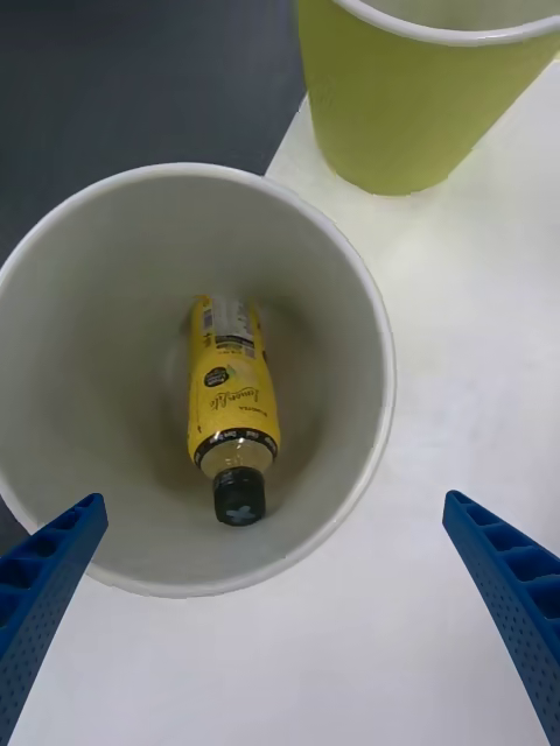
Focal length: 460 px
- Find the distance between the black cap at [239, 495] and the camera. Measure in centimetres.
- 26.8 centimetres or so.
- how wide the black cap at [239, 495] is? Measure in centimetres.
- Somewhere near 2.9 centimetres.
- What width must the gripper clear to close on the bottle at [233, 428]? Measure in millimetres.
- Roughly 59 millimetres.
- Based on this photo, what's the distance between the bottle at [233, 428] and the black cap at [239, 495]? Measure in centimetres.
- About 4.2 centimetres.
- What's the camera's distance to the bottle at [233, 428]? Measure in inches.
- I'd estimate 11.2 inches.
